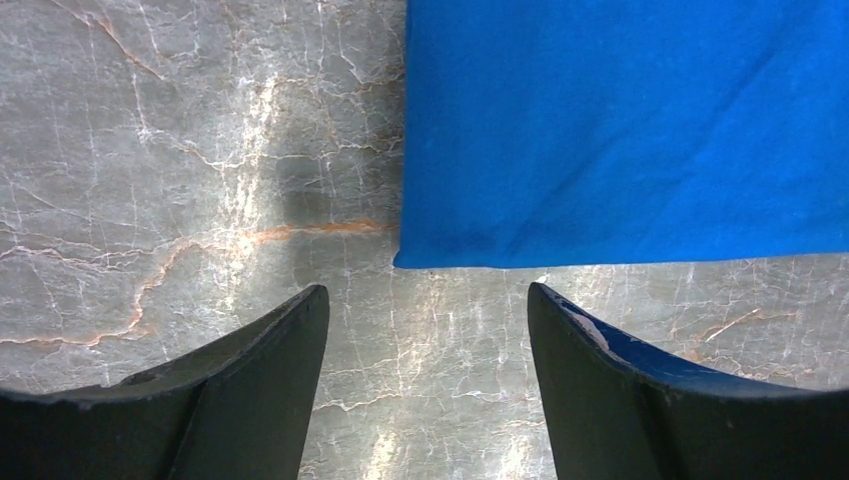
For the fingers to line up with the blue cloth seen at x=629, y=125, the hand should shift 0.083 meters right.
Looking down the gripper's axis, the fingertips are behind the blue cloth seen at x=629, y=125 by 0.067 meters.
